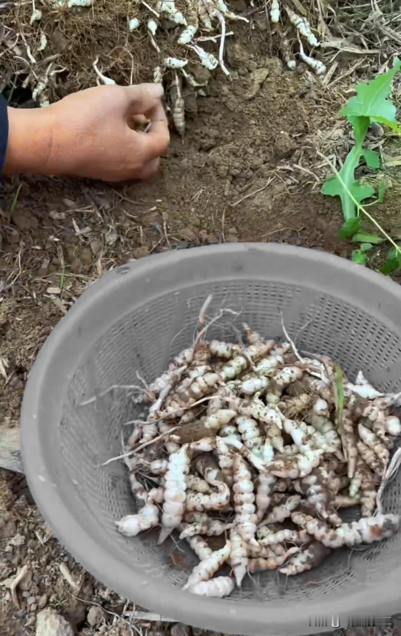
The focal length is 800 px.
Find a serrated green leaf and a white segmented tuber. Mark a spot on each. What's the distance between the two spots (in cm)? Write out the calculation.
Serrated green leaf: pixel (348, 184), depth ≈ 75.1 cm
White segmented tuber: pixel (174, 492), depth ≈ 63.3 cm
Difference in the image plane ≈ 30.9 cm
Depth difference = 75.1 − 63.3 = 11.8 cm
Straight-line distance = √(difference in the image plane² + depth difference²) = √(30.9² + 11.8²) = 33.1 cm
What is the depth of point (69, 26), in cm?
74.1
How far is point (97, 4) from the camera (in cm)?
74.1
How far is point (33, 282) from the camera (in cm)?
74.9
